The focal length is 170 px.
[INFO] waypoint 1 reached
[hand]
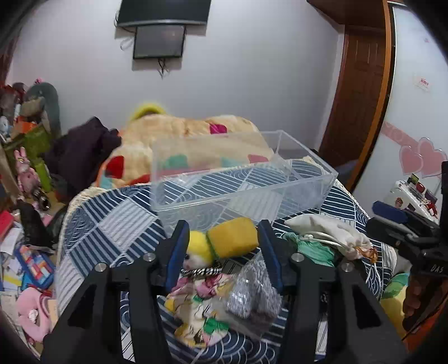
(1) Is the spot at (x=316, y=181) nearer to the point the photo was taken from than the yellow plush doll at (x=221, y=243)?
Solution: No
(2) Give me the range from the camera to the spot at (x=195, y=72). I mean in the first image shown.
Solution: 122.3 centimeters
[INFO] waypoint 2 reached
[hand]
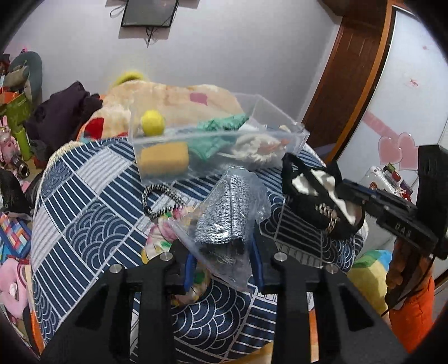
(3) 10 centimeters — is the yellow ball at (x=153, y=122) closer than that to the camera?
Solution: No
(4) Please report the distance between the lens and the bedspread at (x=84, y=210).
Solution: 15.9 centimeters
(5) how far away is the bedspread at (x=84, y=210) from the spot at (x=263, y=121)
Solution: 35.4 centimeters
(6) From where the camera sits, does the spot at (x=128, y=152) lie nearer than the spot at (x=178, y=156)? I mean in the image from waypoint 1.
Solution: No
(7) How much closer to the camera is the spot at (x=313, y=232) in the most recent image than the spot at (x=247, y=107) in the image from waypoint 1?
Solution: 136.4 centimeters
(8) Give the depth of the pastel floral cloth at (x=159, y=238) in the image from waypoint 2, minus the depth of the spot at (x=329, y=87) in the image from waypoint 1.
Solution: -159.7 centimeters
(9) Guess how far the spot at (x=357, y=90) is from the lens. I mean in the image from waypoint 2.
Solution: 131.0 centimeters
